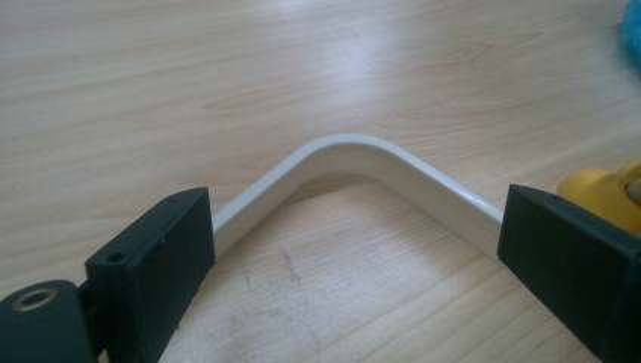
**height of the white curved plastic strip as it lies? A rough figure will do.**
I'd say 3 cm.

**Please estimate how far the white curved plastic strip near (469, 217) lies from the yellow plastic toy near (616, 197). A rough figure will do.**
They're about 9 cm apart.

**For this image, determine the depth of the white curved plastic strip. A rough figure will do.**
16 cm.

